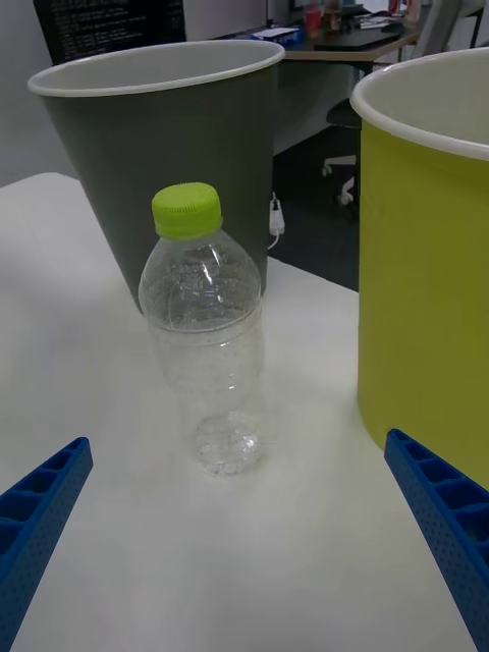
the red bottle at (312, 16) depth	185.3cm
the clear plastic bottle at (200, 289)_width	5.8cm
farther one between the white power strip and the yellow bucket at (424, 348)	The white power strip
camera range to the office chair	173.2cm
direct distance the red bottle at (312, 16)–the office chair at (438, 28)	56.3cm
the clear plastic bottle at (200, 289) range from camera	18.6cm
